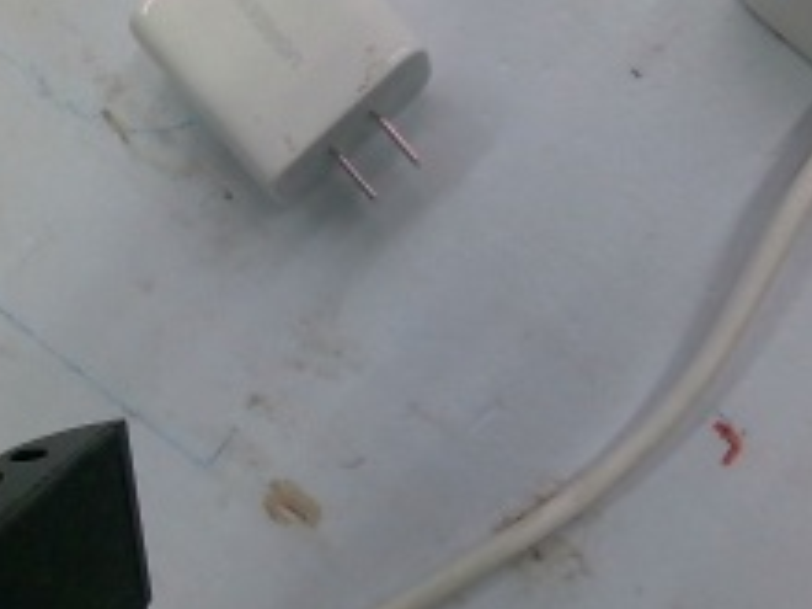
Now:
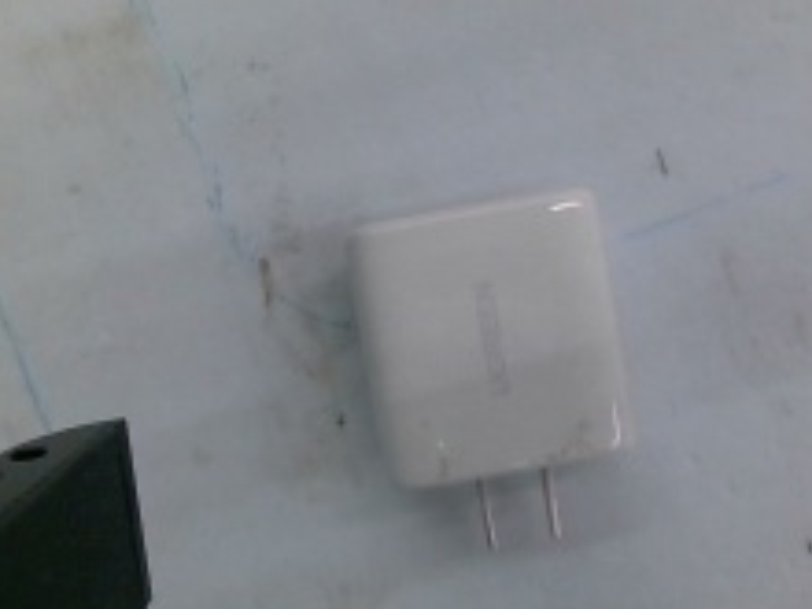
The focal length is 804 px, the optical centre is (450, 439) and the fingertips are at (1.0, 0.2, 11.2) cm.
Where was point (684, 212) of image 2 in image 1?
out of view
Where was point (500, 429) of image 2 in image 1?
[313, 91]
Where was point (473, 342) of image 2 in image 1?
[255, 39]
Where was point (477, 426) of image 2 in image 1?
[295, 98]
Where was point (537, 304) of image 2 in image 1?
out of view
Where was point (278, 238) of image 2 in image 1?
[104, 88]
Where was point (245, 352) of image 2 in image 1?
[131, 187]
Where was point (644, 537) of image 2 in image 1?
[503, 144]
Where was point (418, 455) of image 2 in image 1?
[266, 145]
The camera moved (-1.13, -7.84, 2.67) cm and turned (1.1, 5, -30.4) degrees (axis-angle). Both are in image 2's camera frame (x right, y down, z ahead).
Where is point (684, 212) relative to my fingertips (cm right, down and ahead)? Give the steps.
Match in image 1: out of view, so can't triangulate
Depth by eye: about 16.8 cm
Right of the camera = (x - centre x) * depth / focal length = (684 - 450) * 16.8 / 804 = 4.9 cm
Down from the camera = (y - centre y) * depth / focal length = (212 - 439) * 16.8 / 804 = -4.7 cm
Offset = (right, down, depth) - fingertips = (4.9, -4.7, 16.8) - (1.0, 0.2, 11.2) = (3.9, -4.9, 5.6) cm
Between the fingers? no
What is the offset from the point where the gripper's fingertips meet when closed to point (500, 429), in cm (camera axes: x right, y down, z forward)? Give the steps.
Match in image 1: (313, 91)
Lens distortion: small
Corrected for the turn = (313, 91) rotated by (-1.1, -5, 30.4) degrees = (437, 66)
Disparity in y = 66 - 429 = -363 px
Pixels from centre = 66 - 439 = -373 px
Depth = (focal length * move down - pixels from centre * move ahead) / disparity = (804 * (-7.84) - (-373) * 2.67) / (-363) = (-6303.36 - (-995.91)) / (-363) = -5307.45 / (-363) = 14.6 cm
Right of the camera = (x - centre x) * depth / focal length = (500 - 450) * 14.6 / 804 = 0.9 cm
Down from the camera = (y - centre y) * depth / focal length = (429 - 439) * 14.6 / 804 = -0.2 cm
Offset = (right, down, depth) - fingertips = (0.9, -0.2, 14.6) - (1.0, 0.2, 11.2) = (-0.1, -0.4, 3.4) cm
Between the fingers? no
